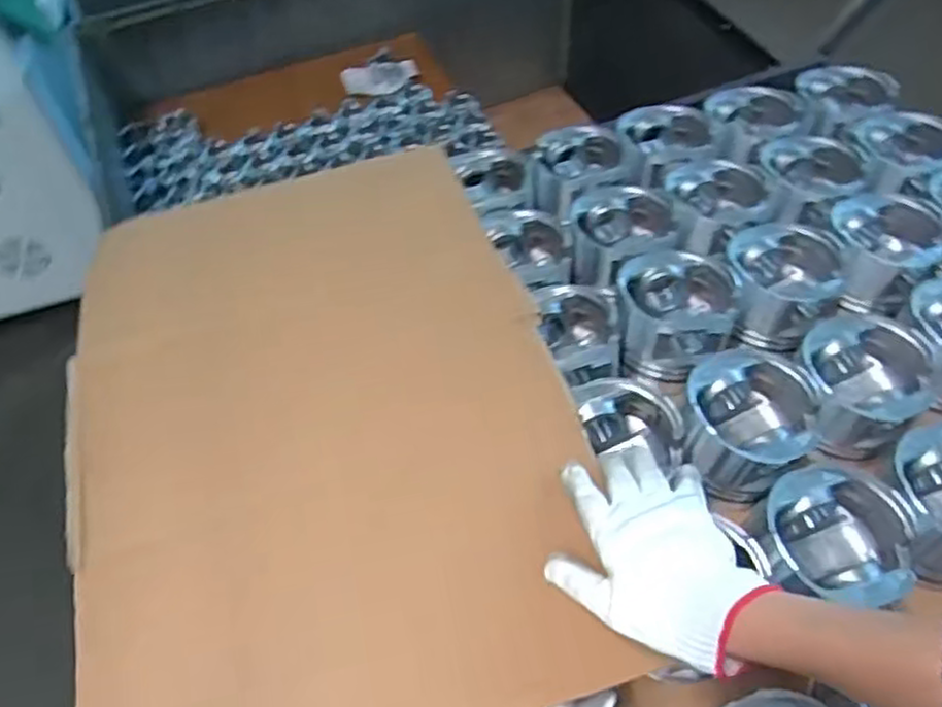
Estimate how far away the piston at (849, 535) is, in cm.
56.9
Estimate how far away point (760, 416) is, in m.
0.596
